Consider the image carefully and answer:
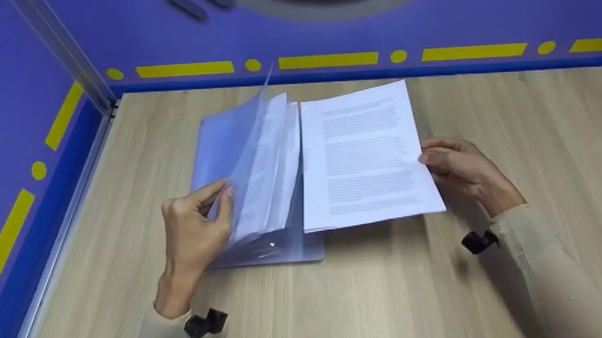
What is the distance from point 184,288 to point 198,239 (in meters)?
0.060

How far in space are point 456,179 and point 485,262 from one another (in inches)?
5.50

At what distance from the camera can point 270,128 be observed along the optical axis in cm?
67.1

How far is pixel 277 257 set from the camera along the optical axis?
0.616m

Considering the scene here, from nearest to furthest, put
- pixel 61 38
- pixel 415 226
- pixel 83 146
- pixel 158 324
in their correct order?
1. pixel 158 324
2. pixel 415 226
3. pixel 61 38
4. pixel 83 146

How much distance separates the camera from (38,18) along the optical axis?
0.664 meters

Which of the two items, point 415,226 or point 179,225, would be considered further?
point 415,226

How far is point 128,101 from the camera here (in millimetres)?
848

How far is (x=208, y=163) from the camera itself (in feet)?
2.330

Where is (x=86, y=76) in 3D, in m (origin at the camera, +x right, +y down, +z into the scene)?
(-0.469, -0.203, 0.798)

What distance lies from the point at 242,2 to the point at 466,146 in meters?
0.482

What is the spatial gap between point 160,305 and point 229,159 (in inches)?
11.55

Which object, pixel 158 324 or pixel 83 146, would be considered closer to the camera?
pixel 158 324

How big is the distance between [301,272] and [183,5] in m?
0.534

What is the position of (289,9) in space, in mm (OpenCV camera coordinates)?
(-21, -311, 694)

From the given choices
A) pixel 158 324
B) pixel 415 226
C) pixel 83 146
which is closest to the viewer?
pixel 158 324

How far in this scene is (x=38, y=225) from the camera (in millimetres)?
694

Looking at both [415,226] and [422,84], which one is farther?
[422,84]

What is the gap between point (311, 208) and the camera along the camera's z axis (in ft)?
1.936

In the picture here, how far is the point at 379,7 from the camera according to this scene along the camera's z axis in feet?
2.262

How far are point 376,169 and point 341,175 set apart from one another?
0.199ft

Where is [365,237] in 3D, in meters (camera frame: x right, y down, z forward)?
(0.110, 0.116, 0.627)

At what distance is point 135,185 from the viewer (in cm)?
72.4
